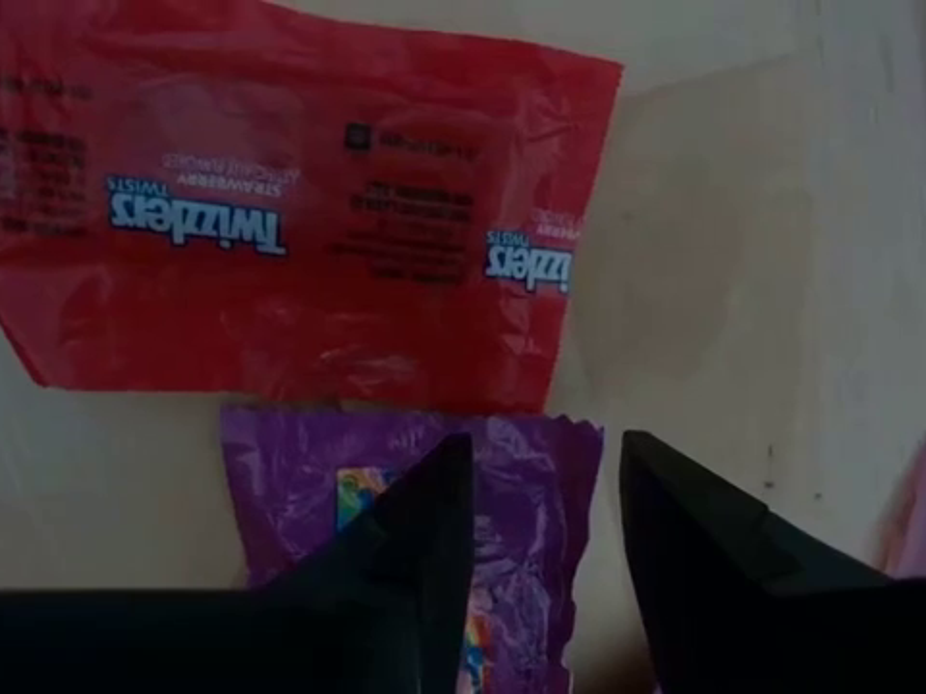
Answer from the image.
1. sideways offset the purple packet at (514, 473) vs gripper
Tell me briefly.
0.003 m to the left, approximately.
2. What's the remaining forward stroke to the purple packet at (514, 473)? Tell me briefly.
The purple packet at (514, 473) is 0.005 m ahead.
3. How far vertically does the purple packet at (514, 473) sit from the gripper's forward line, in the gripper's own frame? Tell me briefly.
Go 0.006 m down.
